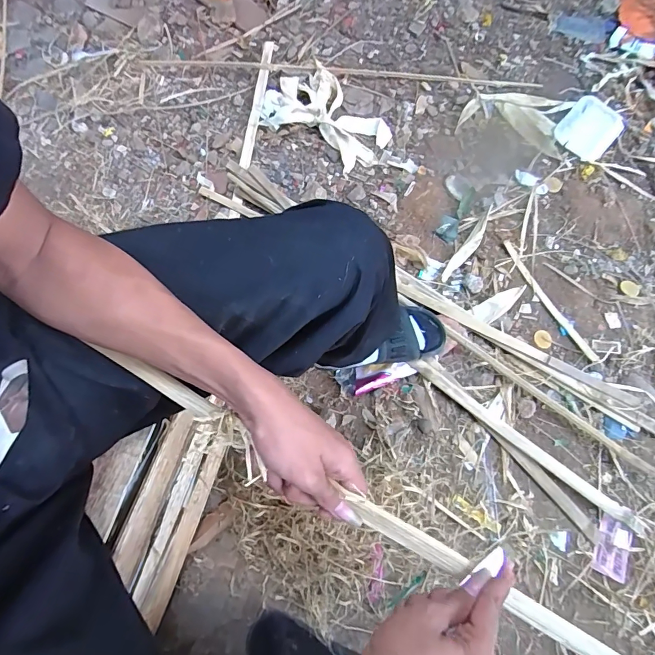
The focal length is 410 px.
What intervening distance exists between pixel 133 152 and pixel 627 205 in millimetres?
1121

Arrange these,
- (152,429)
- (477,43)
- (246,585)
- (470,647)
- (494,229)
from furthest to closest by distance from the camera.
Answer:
(477,43), (494,229), (246,585), (152,429), (470,647)

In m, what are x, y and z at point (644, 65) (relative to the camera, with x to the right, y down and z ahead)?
(0.764, -0.633, 0.993)

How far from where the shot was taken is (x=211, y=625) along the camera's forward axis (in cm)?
67.0

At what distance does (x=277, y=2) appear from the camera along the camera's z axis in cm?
107.5

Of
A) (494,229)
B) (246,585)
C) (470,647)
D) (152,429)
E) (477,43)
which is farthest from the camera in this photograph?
(477,43)

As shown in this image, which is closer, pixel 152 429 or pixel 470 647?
pixel 470 647

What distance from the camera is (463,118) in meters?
0.98

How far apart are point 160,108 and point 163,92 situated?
0.06m

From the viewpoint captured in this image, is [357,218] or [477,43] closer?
[357,218]

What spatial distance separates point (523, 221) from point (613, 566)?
671 mm

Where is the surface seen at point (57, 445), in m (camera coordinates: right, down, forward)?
(-0.227, 0.099, 0.346)

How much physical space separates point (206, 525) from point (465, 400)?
1.676ft

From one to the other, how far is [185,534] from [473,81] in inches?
45.78

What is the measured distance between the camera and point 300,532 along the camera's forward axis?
68.6 cm

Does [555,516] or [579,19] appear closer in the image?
[555,516]

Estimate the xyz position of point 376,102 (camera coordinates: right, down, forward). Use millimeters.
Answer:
(119, -548, 1003)

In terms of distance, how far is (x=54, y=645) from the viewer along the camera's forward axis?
28.5 cm

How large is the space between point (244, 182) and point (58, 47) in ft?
2.21

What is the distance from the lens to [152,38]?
1056 millimetres

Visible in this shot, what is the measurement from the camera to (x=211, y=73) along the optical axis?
1.02 m

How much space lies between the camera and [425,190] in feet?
2.99

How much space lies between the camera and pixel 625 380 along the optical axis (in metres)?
0.79
